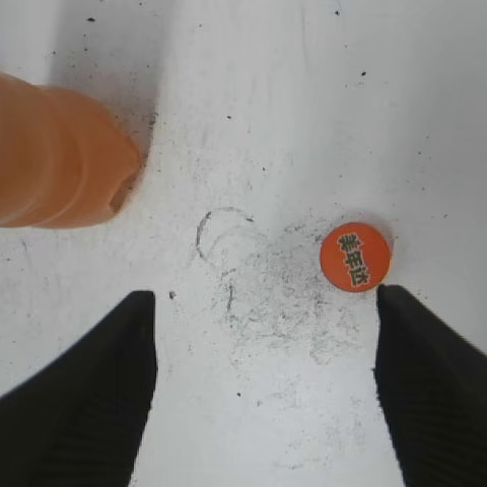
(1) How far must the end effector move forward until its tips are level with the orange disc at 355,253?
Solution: 8.1 cm forward.
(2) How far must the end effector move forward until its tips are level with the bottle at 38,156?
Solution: 5.6 cm forward.
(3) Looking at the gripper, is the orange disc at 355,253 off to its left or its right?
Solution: That's right.
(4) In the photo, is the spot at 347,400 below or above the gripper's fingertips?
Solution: The spot at 347,400 appears below the gripper's fingertips in the photo.
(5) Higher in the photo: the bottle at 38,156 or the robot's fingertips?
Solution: In the photo, the bottle at 38,156 appears higher than the robot's fingertips.
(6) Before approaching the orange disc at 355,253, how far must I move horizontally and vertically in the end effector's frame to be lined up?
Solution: The gripper should go 3.8 cm right and 2.2 cm down.
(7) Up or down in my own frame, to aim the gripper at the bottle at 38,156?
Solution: To aim directly at the bottle at 38,156, the end effector must shift, in its own frame, up.
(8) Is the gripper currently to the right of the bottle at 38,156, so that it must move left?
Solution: Yes
